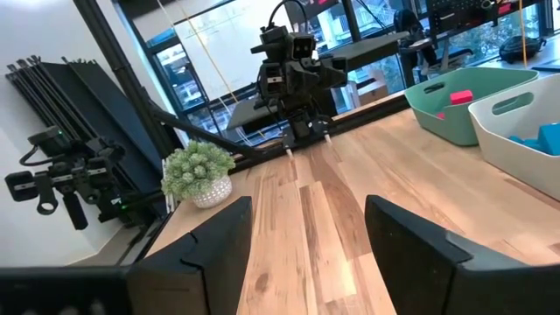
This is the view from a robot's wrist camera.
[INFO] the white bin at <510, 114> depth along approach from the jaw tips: 0.310 m
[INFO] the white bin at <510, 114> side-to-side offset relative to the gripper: right by 0.315 m
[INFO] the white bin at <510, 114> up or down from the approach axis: down
